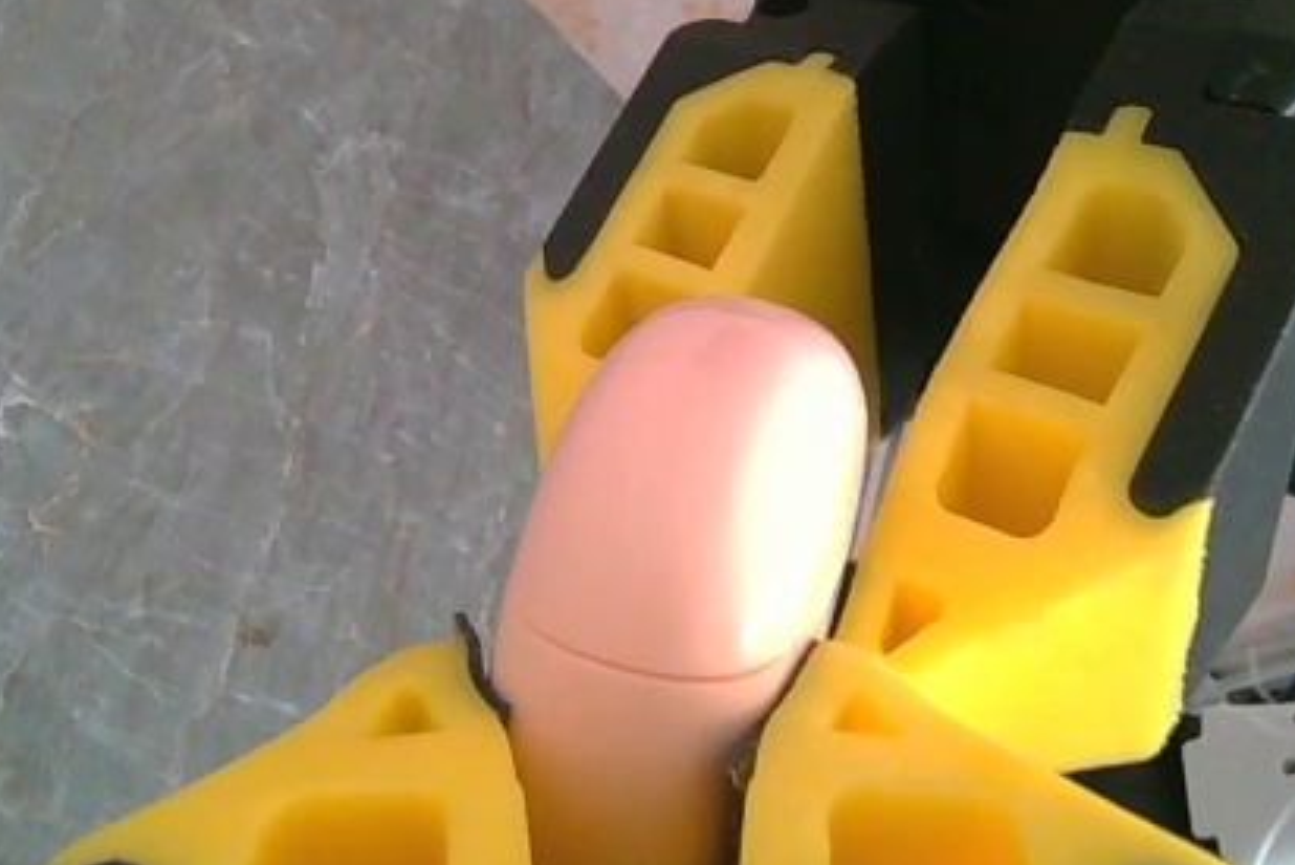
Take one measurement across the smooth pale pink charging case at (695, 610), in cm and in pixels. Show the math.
True span ≈ 2.1 cm
Endpoints: (517, 555), (809, 645)
Span in the image = sqrt((809 - 517)^2 + (645 - 555)^2) = 306 px
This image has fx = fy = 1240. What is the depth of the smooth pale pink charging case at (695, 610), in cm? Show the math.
Distance = focal length * true span / span in the image = 1240 * 2.1 / 306 = 8.5 cm
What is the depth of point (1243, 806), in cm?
40.7
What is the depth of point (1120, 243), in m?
0.116
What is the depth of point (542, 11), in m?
0.702
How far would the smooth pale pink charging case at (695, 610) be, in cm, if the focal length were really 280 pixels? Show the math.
Distance = focal length * true span / span in the image = 280 * 2.1 / 306 = 1.9 cm
